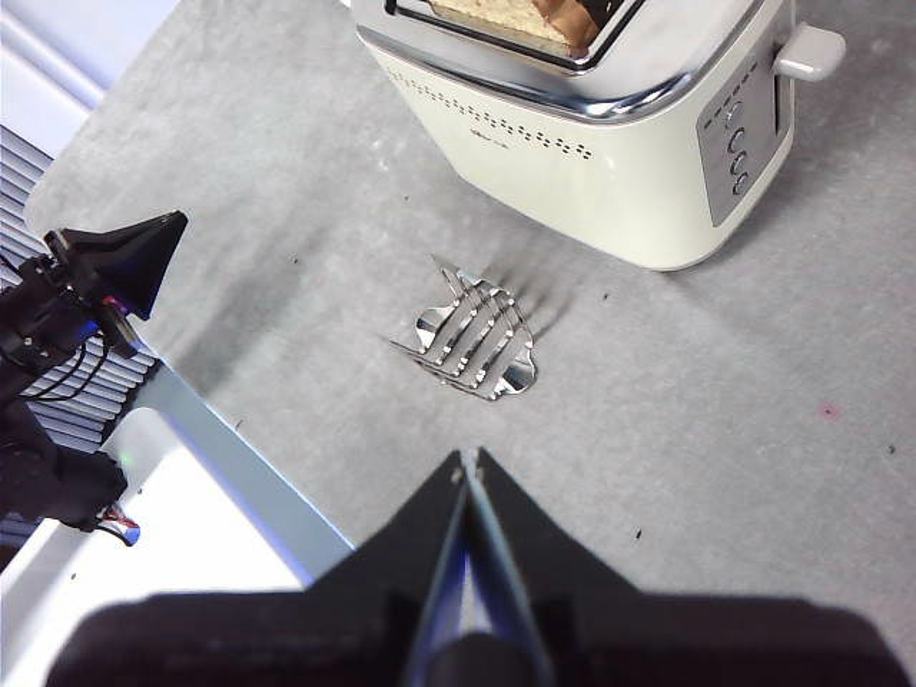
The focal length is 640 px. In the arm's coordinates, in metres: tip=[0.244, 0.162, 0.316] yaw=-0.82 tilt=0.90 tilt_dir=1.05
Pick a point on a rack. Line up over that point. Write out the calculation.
Rack: pixel (475, 337)
Going straight down, the gripper lands at: (650, 619)
Error right in the picture ≈ -0.106 m
Error up in the picture ≈ 0.200 m
Picture right, in the arm's axes = (cos(yaw), sin(yaw)) = (cos(-0.82), sin(-0.82)) = (0.682, -0.731)
Picture up, in the arm's axes = (-sin(yaw), cos(yaw)) = (0.731, 0.682)
Move = error right · picture right + error up · picture up = -0.106 · (0.682, -0.731) + 0.200 · (0.731, 0.682) = (0.074, 0.214) m
New position = tip + move = (0.244, 0.162) + (0.074, 0.214) = (0.318, 0.376) m
Length of the move = √(0.074² + 0.214²) = 0.226 m
Lined up before moving (within 0.02 m)? 0.226 ≥ 0.02, so no
